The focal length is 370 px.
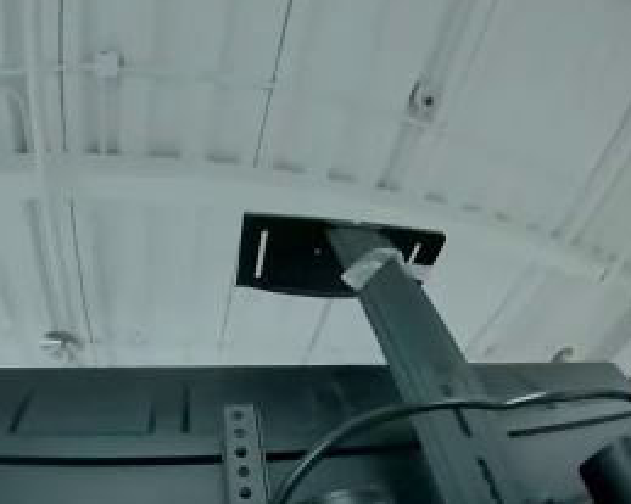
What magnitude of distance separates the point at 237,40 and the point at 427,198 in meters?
1.08

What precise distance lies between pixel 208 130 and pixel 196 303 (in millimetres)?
868

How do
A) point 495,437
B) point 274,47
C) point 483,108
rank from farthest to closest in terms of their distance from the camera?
point 483,108 → point 274,47 → point 495,437

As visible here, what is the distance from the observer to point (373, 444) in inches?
11.38

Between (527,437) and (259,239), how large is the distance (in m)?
0.37

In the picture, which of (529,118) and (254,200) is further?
(529,118)

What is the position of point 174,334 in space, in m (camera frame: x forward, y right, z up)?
(1.899, -0.779, -0.436)

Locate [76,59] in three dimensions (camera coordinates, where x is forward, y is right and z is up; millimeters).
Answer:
(1122, -777, 722)

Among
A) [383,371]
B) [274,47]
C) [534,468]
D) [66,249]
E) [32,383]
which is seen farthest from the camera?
[66,249]

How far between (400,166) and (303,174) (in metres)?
0.45

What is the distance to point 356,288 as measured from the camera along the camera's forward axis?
0.33 m

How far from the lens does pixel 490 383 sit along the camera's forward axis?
1.411 feet

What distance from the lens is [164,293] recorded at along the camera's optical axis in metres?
1.74

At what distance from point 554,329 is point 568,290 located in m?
0.42

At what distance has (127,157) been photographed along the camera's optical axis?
1345mm

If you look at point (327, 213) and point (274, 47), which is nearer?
point (274, 47)

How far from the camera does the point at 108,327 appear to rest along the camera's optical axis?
1.75 m

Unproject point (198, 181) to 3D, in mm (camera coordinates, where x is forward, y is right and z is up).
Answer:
(1317, -410, 266)

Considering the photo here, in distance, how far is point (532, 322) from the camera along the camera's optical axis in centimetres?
261.1

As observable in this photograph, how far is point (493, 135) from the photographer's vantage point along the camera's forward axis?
1.73m

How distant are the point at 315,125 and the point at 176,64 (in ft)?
1.85

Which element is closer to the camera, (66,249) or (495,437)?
(495,437)

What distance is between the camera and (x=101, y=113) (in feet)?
4.09
